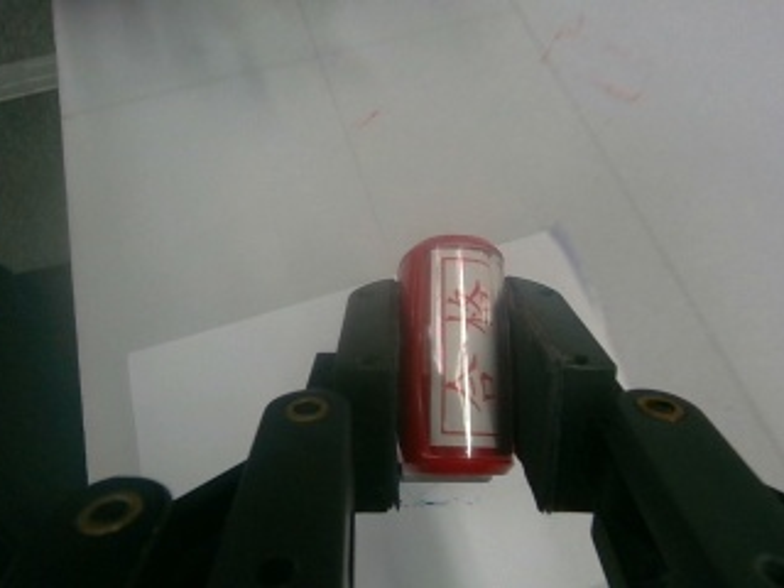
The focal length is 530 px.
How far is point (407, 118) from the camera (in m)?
0.212
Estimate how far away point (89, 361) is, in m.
0.170
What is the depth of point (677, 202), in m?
0.195
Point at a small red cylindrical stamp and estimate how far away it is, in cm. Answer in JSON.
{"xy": [456, 434], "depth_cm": 8.8}
